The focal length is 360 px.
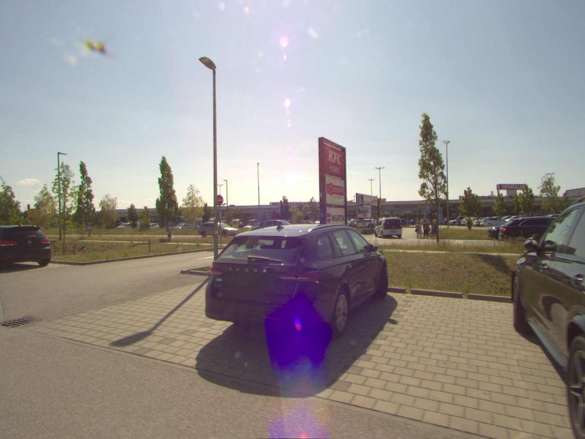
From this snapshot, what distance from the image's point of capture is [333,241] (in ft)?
16.6

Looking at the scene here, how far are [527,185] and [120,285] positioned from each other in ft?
192

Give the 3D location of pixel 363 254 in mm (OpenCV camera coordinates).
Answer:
(1182, 568, 5977)

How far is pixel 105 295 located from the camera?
754cm

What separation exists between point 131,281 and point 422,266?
10.0m

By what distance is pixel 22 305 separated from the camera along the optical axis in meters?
6.77

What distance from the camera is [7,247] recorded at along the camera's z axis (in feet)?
39.7

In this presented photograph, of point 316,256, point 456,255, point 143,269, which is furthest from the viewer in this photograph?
point 456,255

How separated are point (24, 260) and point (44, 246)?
0.73 metres

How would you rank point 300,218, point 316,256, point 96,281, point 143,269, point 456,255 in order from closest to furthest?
1. point 316,256
2. point 96,281
3. point 143,269
4. point 456,255
5. point 300,218

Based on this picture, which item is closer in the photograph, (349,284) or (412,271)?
(349,284)

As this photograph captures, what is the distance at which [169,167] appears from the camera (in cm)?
3004

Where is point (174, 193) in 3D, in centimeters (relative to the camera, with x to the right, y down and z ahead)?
(-992, -212, 3028)

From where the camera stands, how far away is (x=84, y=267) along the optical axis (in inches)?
481

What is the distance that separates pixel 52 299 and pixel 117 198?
6315 centimetres

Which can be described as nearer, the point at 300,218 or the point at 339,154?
the point at 339,154

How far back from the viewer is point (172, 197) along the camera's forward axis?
29.5m

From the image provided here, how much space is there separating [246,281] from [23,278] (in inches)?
360

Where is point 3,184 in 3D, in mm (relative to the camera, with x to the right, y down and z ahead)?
(-20418, -2373, 25324)

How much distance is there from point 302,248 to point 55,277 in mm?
9087

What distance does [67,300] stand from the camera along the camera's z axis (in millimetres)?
7085

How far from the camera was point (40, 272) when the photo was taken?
11254 millimetres

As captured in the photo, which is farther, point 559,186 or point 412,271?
point 559,186
